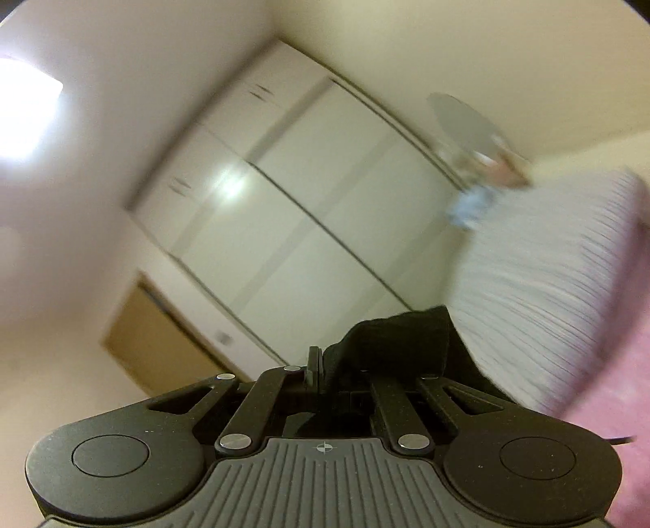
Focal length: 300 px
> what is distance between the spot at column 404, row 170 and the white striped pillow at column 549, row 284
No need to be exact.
1.4m
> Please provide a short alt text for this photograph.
A tilted, slightly blurry view of a bedroom, seen from behind a black gripper holding dark fabric.
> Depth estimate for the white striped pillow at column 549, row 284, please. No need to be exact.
0.6m
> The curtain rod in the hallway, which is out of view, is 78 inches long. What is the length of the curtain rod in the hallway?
The curtain rod in the hallway is 78 inches long.
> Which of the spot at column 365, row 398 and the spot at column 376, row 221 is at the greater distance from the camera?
the spot at column 376, row 221
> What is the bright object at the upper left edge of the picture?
It is a lit ceiling light.
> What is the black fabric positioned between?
The black fabric is between the two arms of the gripper.
